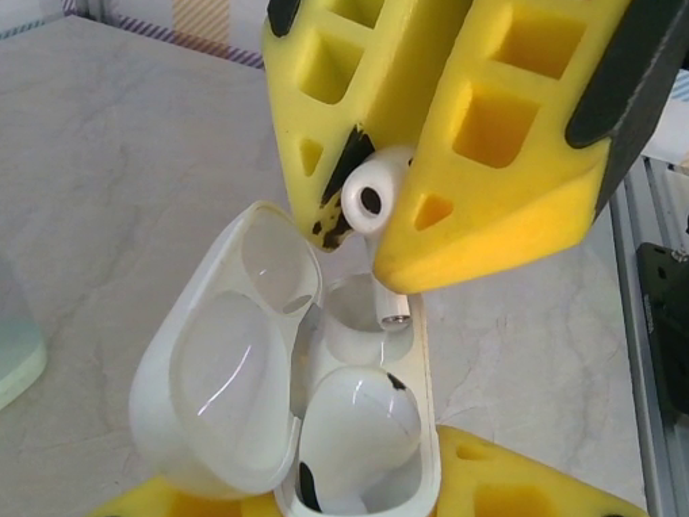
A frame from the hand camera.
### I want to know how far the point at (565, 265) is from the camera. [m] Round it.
0.46 m

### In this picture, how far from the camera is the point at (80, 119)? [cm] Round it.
52 cm

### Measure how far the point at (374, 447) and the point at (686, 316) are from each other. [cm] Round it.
41 cm

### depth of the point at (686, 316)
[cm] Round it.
39 cm

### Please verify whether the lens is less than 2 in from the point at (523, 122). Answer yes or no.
no

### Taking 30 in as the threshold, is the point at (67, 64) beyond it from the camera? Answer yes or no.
no

